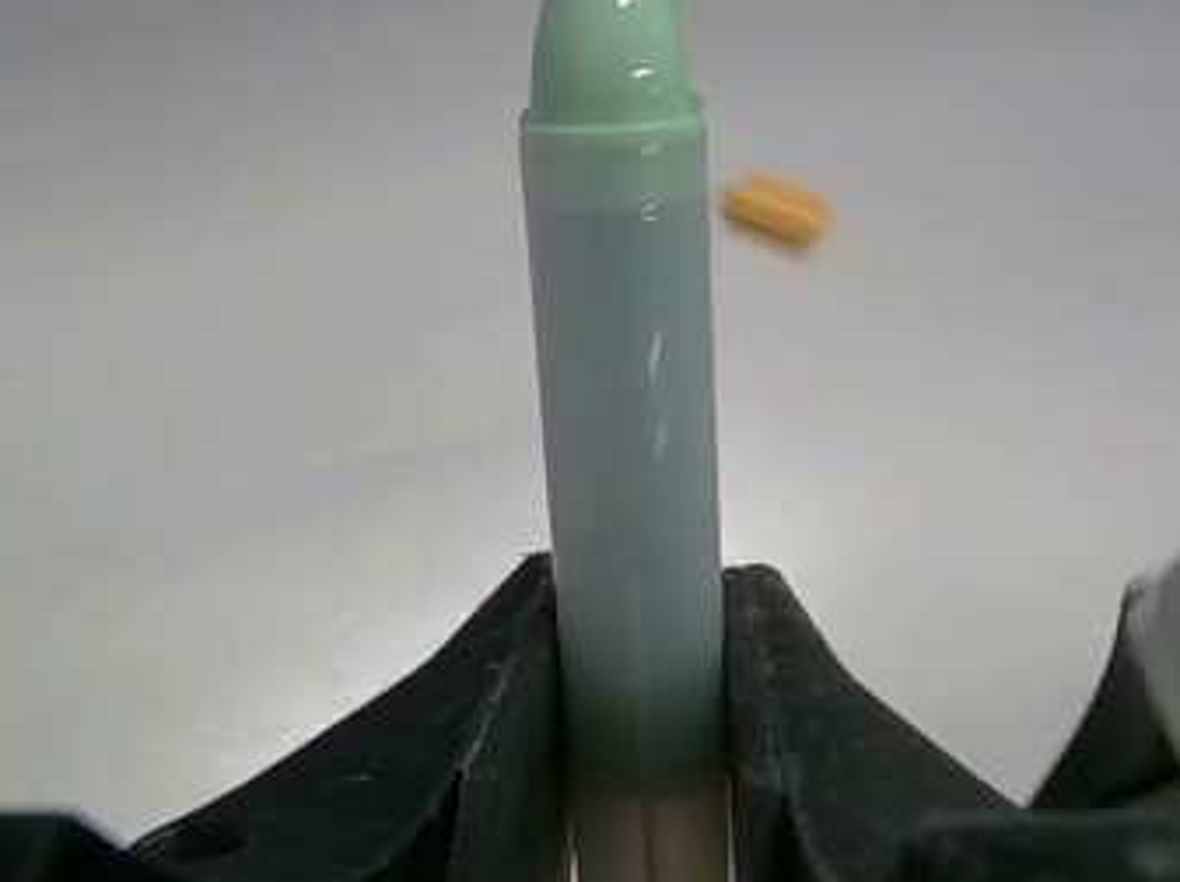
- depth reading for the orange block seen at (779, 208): 59.6 centimeters
